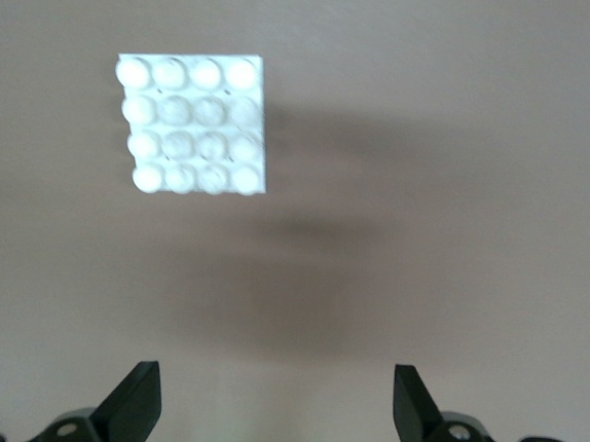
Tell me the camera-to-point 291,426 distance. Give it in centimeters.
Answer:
53.1
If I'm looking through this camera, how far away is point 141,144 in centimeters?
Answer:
37.9
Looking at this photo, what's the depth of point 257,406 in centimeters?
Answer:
52.0
